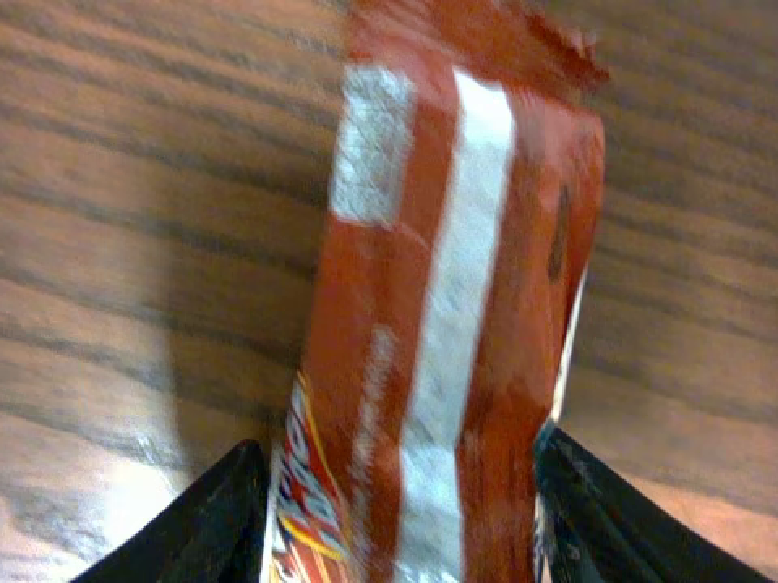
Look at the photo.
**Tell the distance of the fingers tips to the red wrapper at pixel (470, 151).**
Close to 6.0 cm.

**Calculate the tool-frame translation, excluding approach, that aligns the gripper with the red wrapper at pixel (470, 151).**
The gripper should go 1.4 cm right and 5.6 cm up.

